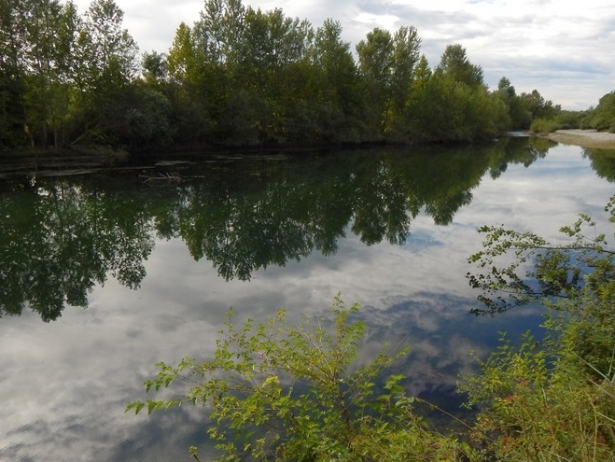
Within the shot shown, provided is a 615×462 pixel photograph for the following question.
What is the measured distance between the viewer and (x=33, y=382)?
838 centimetres

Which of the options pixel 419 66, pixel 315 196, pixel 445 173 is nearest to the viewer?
pixel 315 196

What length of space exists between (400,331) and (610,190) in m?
28.1

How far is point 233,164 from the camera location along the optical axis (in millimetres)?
39862

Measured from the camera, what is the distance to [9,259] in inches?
584

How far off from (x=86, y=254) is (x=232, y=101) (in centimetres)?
3558

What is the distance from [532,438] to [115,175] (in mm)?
34037

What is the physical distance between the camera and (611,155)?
5642 centimetres

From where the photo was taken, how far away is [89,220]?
67.3 ft

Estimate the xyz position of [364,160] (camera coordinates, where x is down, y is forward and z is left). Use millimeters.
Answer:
(-7663, 47527, -6206)

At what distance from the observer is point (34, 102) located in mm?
36876

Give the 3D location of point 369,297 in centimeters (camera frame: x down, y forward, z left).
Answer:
(184, 1200, -171)

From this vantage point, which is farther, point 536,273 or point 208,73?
point 208,73

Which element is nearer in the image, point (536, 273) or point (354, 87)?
point (536, 273)

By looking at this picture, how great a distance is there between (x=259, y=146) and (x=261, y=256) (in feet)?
136

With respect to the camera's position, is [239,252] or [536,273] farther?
[239,252]

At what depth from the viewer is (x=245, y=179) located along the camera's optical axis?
105ft

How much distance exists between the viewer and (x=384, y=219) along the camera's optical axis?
72.3ft

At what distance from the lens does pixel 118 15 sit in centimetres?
4193

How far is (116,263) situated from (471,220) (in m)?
16.1

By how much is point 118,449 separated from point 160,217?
52.9ft

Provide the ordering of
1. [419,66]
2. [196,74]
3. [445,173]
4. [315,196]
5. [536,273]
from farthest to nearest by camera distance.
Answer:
1. [419,66]
2. [196,74]
3. [445,173]
4. [315,196]
5. [536,273]

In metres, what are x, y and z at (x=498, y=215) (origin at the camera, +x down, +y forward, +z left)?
(-0.84, 22.72, -10.09)
